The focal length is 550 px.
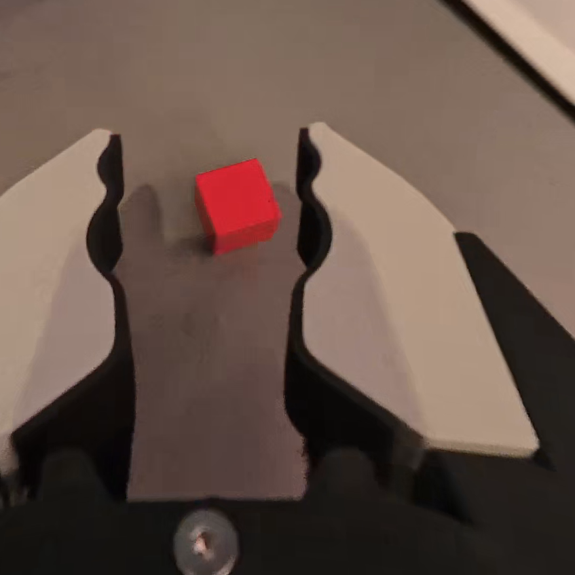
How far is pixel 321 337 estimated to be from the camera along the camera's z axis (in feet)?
0.262

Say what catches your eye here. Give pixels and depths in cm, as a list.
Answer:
- single red cube (236,206): 19.5 cm

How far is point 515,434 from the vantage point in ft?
0.239

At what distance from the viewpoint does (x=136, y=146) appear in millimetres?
219

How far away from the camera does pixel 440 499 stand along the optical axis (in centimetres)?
7.0

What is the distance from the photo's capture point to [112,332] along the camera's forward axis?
0.077 m

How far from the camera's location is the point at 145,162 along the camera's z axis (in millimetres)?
218

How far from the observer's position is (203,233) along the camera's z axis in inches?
8.49
